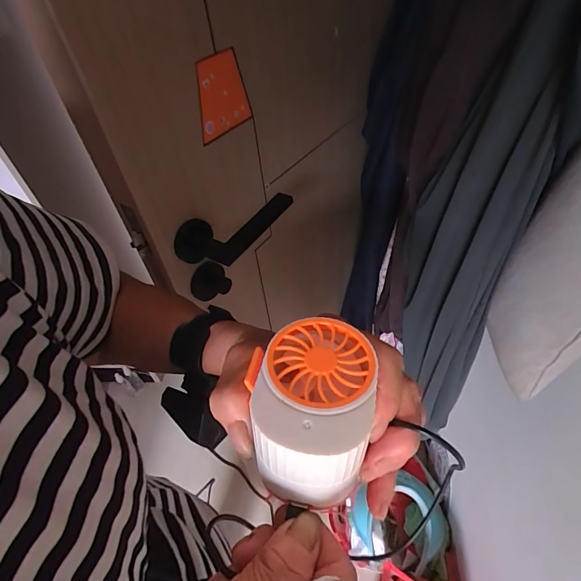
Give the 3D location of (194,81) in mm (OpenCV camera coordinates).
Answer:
(-93, -203, 355)

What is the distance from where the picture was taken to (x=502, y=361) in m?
0.437

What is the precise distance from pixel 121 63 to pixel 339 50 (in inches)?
15.73

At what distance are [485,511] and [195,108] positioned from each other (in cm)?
98.2

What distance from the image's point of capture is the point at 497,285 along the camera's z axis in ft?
1.334

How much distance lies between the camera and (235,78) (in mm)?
399

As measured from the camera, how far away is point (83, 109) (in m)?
0.297

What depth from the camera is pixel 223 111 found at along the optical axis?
0.397m

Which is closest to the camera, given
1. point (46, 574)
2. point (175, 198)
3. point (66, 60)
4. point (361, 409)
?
point (361, 409)

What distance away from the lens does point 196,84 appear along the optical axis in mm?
358

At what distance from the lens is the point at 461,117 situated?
1.251ft

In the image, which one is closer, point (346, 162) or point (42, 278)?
point (42, 278)

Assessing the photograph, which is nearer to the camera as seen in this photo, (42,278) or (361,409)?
(361,409)

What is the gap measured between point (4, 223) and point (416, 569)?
1.090 meters

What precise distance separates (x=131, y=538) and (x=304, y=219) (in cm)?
55.0

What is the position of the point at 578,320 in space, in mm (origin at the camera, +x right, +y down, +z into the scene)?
(273, 29, 348)

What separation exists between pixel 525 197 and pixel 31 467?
423 millimetres

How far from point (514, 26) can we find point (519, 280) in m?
0.228

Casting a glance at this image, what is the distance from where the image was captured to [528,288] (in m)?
0.364

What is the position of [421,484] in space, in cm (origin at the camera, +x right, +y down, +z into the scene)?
(36.2, 53.7, 101.4)

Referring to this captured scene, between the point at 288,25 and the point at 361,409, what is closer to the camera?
the point at 361,409

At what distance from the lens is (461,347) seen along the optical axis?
49.6 cm

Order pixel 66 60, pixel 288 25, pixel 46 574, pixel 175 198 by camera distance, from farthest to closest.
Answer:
pixel 288 25 > pixel 175 198 > pixel 66 60 > pixel 46 574
